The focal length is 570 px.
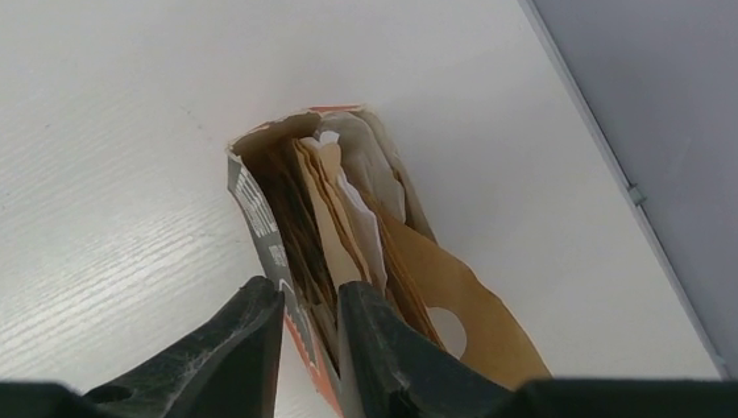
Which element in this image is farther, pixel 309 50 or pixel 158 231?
pixel 309 50

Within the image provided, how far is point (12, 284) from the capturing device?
0.305 metres

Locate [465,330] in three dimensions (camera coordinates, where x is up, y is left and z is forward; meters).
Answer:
(-0.040, -0.031, 0.189)

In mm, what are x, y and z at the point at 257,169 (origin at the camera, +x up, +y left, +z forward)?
(15, 42, 211)

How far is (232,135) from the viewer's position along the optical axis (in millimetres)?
333

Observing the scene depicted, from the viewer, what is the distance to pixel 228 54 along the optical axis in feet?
1.097

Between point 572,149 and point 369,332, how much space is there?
304mm

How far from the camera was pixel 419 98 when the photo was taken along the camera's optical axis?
0.356 m

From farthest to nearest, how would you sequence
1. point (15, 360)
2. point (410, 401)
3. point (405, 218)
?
1. point (15, 360)
2. point (405, 218)
3. point (410, 401)

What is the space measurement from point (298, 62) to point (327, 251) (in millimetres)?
193

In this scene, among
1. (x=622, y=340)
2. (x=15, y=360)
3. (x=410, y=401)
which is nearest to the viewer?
(x=410, y=401)

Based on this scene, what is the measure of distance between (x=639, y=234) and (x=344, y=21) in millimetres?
231

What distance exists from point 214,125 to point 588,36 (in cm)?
24.8

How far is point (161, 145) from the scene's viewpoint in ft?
1.066

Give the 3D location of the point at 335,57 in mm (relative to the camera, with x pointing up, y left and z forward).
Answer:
(92, 21, 347)

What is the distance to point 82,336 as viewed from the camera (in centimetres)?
31.2

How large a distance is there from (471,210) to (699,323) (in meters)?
0.189

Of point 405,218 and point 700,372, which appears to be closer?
point 405,218

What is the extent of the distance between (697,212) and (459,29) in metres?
0.197

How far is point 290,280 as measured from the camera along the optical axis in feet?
0.680

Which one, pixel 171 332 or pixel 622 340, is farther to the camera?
pixel 622 340

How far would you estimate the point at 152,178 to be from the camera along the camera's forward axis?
0.323m

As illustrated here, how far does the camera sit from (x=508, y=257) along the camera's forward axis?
363 mm
